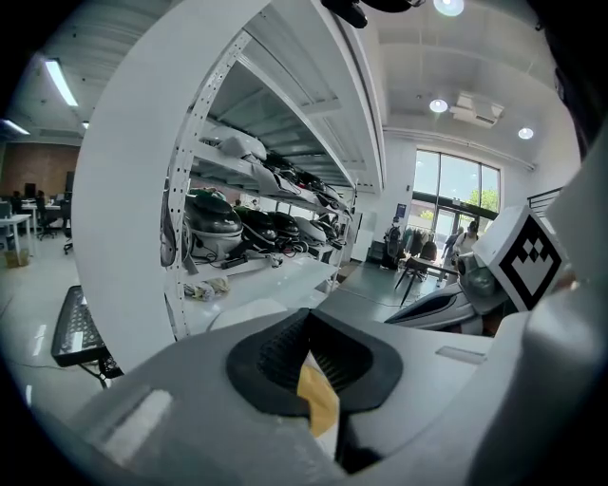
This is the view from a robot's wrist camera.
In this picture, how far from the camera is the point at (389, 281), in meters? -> 3.007 meters.
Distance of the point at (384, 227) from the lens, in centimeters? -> 438.5 centimeters.
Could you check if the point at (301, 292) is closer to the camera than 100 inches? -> Yep.
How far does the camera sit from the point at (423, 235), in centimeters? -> 376.9 centimeters.
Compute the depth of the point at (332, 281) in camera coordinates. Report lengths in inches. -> 86.6 inches.
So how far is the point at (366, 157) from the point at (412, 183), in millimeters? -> 2962 millimeters.
